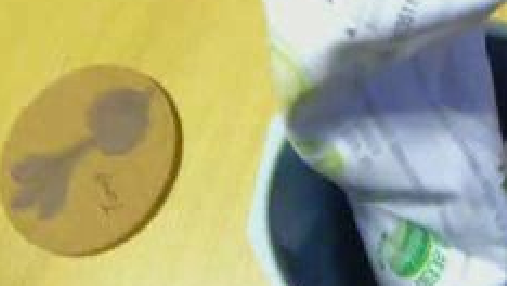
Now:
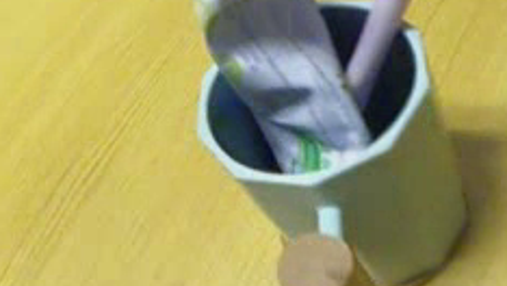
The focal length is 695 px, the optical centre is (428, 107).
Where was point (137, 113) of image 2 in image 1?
out of view
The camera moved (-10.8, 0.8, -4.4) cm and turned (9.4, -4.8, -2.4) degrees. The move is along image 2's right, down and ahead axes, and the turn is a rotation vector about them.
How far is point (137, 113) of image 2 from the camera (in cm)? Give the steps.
Same point in image 1: out of view, so can't triangulate
Estimated depth: about 36.3 cm
